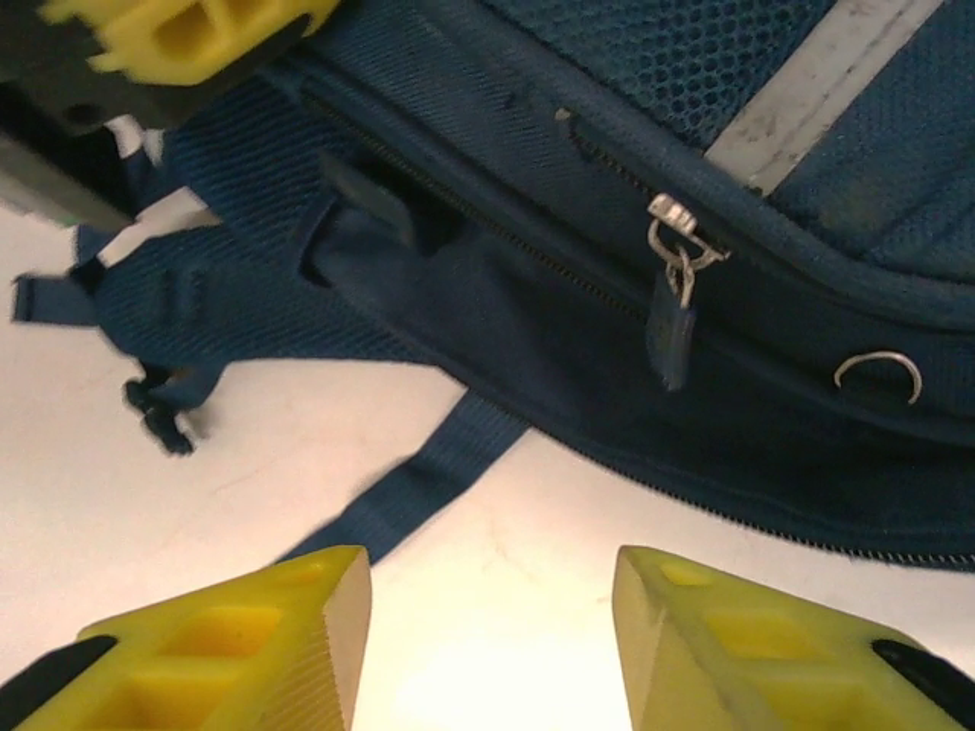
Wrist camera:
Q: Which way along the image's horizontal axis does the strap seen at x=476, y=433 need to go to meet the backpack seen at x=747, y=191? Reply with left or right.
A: Right
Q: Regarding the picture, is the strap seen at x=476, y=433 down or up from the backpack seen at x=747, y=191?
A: Down
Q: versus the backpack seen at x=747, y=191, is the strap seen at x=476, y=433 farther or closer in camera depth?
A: Farther
